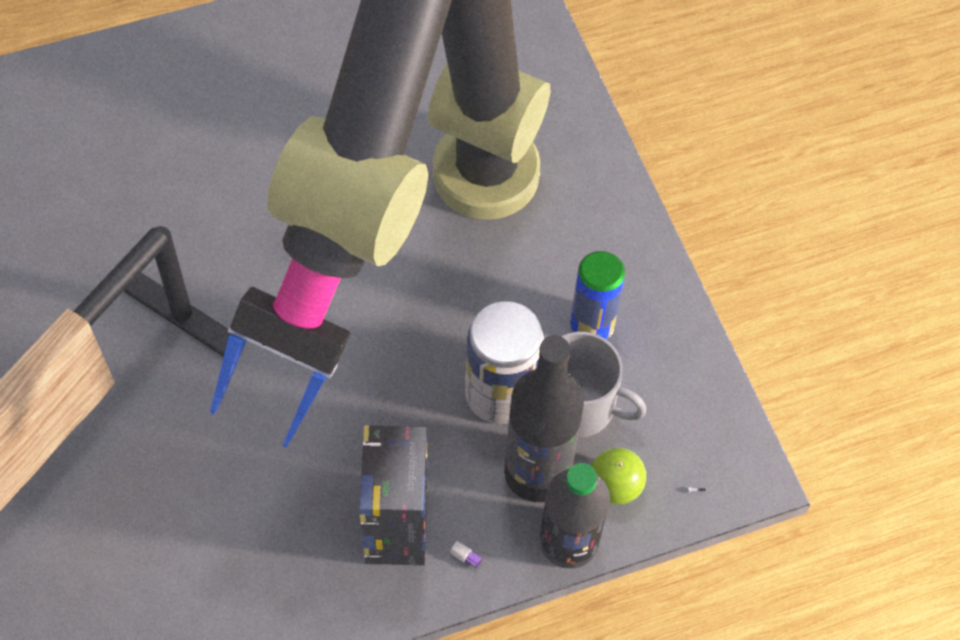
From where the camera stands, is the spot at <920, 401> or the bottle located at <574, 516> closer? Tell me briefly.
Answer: That's the bottle located at <574, 516>.
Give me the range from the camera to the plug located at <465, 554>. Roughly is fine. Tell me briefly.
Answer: I'd estimate 1.7 metres.
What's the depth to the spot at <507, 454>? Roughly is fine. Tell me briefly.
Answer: Maybe 1.7 metres.
